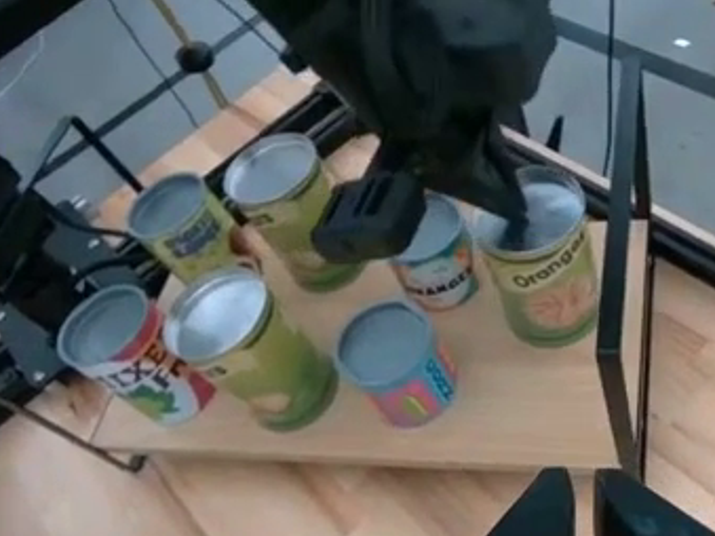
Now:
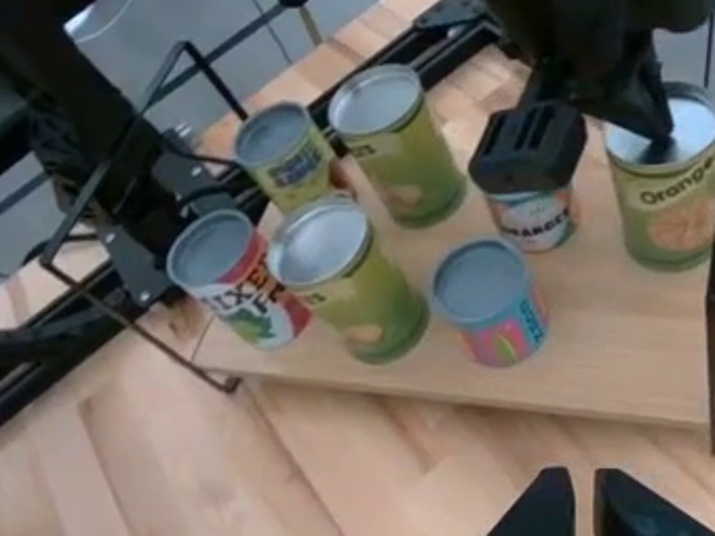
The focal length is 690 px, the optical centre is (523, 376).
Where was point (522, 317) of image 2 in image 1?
[429, 376]
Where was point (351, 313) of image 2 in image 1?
[256, 383]
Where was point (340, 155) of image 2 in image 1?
[240, 223]
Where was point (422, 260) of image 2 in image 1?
[327, 325]
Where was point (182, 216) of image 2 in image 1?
[78, 290]
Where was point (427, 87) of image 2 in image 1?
[324, 155]
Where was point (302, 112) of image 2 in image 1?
[199, 183]
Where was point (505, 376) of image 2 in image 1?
[417, 435]
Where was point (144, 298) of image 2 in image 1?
[38, 378]
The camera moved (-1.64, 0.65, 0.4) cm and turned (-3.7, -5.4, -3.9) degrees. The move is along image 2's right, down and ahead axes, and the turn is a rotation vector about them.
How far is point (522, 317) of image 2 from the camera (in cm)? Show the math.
Same point in image 1: (429, 376)
Lens distortion: small
With the camera's turn undone = (429, 376) rotated by (3.7, 5.4, 3.9) degrees = (496, 327)
Parallax in x = 496 − 522 = -26 px
Pixels from centre = 496 − 523 = -27 px
Depth = (focal length × move right − pixels from centre × move ahead) ÷ parallax = (690 × (-1.64) − (-27) × 0.4) ÷ (-26) = (-1131.6 − (-10.8)) ÷ (-26) = -1120.8 ÷ (-26) = 43.1 cm
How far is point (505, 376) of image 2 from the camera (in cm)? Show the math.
Same point in image 1: (417, 435)
Lens distortion: small
With the camera's turn undone = (417, 435) rotated by (3.7, 5.4, 3.9) degrees = (481, 385)
Parallax in x = 481 − 505 = -24 px
Pixels from centre = 481 − 523 = -42 px
Depth = (focal length × move right − pixels from centre × move ahead) ÷ parallax = (690 × (-1.64) − (-42) × 0.4) ÷ (-24) = (-1131.6 − (-16.8)) ÷ (-24) = -1114.8 ÷ (-24) = 46.4 cm
